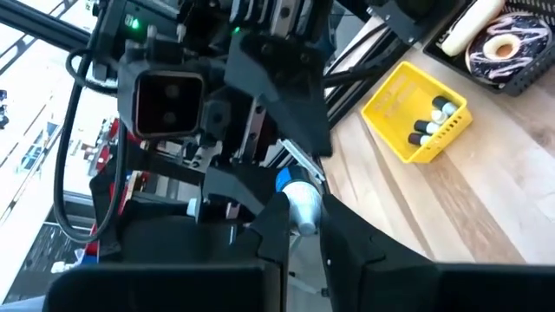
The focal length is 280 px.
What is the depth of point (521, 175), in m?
0.334
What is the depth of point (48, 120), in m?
3.670
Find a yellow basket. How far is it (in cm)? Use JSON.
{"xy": [416, 113], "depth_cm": 47.6}
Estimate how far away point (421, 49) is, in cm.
52.0
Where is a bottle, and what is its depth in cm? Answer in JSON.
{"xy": [300, 205], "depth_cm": 10.2}
